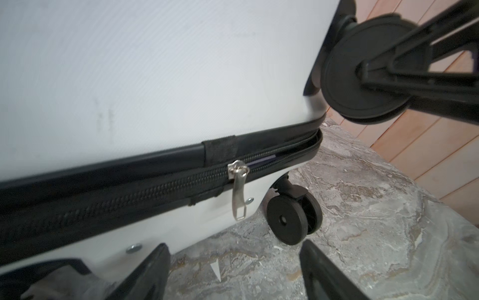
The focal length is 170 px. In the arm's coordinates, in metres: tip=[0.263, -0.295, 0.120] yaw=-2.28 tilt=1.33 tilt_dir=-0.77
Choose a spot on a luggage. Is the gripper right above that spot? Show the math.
Luggage: pixel (158, 118)
Spot straight below the gripper: below the image
Offset right in the image ≈ -0.049 m
Offset up in the image ≈ 0.032 m
Image right, in the arm's axes = (cos(yaw), sin(yaw)) = (cos(-2.28), sin(-2.28)) = (-0.651, -0.759)
Image up, in the arm's axes = (-sin(yaw), cos(yaw)) = (0.759, -0.651)
Move = offset right × image right + offset up × image up = -0.049 × (-0.651, -0.759) + 0.032 × (0.759, -0.651) = (0.056, 0.016) m
Goal = tip + move = (0.263, -0.295) + (0.056, 0.016) = (0.319, -0.279) m
Length of the move = √(0.056² + 0.016²) = 0.058 m
Lined up (within 0.02 m)? 0.058 ≥ 0.02, so no
